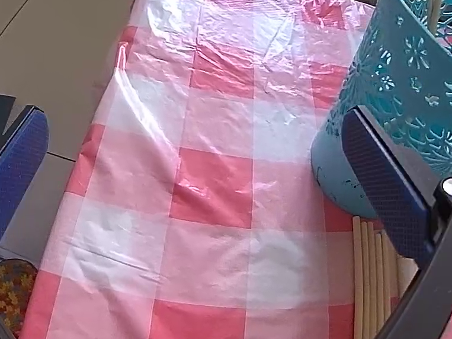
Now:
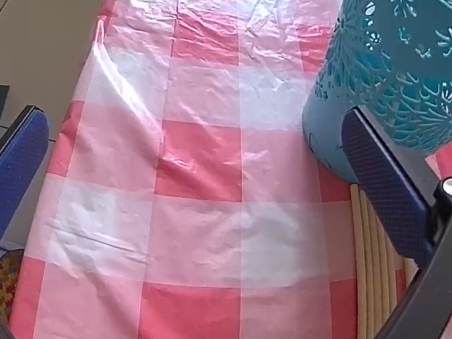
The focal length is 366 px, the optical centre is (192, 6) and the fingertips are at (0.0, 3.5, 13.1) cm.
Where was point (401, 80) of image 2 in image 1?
[409, 123]
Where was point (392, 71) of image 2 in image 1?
[402, 115]
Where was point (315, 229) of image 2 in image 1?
[318, 257]
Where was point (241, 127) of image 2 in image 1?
[253, 158]
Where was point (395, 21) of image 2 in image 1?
[408, 71]
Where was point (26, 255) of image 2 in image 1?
[42, 269]
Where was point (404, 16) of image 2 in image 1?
[417, 67]
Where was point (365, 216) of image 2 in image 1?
[365, 245]
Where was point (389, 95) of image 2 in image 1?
[397, 136]
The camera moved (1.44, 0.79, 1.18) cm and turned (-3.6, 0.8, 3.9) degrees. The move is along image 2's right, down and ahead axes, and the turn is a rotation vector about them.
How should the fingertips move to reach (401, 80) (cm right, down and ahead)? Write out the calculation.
In image 1: (409, 123)
Lens distortion: too large to triangulate
Depth ≈ 14.8 cm
Right of the camera ≈ 9.7 cm
Down from the camera ≈ 3.4 cm
Offset = (right, down, depth) − fingertips = (9.7, 3.4, 14.8) − (0.0, 3.5, 13.1) = (9.7, -0.1, 1.7) cm
Is that point where the fingertips would close? no
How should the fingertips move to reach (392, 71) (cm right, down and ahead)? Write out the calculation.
In image 1: (402, 115)
Lens distortion: too large to triangulate
Depth ≈ 15.1 cm
Right of the camera ≈ 9.4 cm
Down from the camera ≈ 3.0 cm
Offset = (right, down, depth) − fingertips = (9.4, 3.0, 15.1) − (0.0, 3.5, 13.1) = (9.4, -0.5, 2.0) cm
Is that point where the fingertips would close? no
